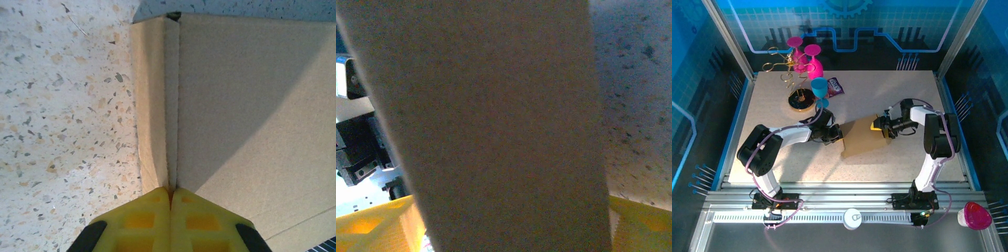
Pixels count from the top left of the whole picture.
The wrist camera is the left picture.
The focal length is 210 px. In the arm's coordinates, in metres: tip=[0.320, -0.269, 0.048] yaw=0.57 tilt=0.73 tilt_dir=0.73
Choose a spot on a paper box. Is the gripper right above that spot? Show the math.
Paper box: at (246, 105)
Where the gripper would land: (143, 179)
Offset right in the picture: about 0.036 m
Offset up in the picture: about 0.040 m
Picture right, in the arm's axes = (cos(yaw), sin(yaw)) = (cos(0.57), sin(0.57)) = (0.842, 0.540)
Picture up, in the arm's axes = (-sin(yaw), cos(yaw)) = (-0.540, 0.842)
Move = offset right * picture right + offset up * picture up = 0.036 * (0.842, 0.540) + 0.040 * (-0.540, 0.842) = (0.009, 0.053) m
Goal = tip + move = (0.320, -0.269) + (0.009, 0.053) = (0.329, -0.216) m
Distance to move = sqrt(0.009^2 + 0.053^2) = 0.054 m
Lined up (within 0.02 m)? 0.054 >= 0.02, so no
